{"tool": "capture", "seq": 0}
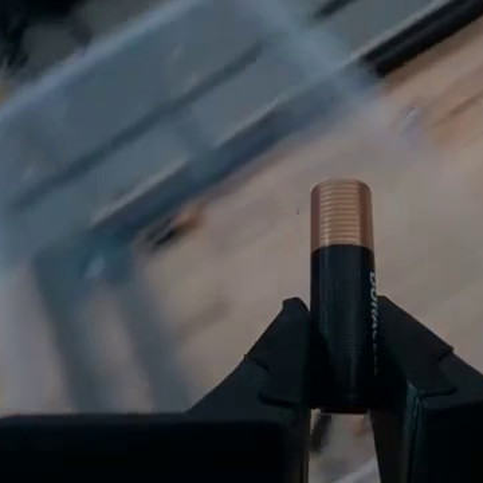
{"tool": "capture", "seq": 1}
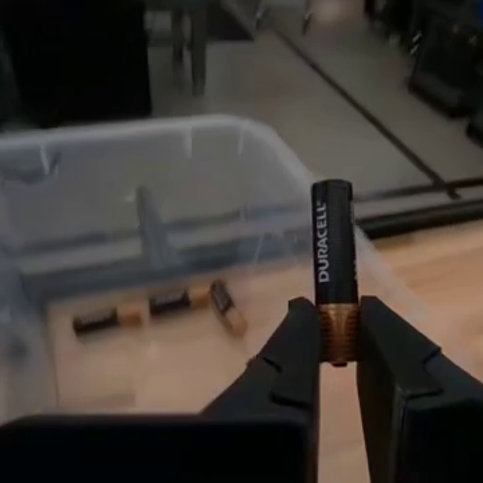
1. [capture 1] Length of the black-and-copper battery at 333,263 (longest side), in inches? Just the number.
1.7
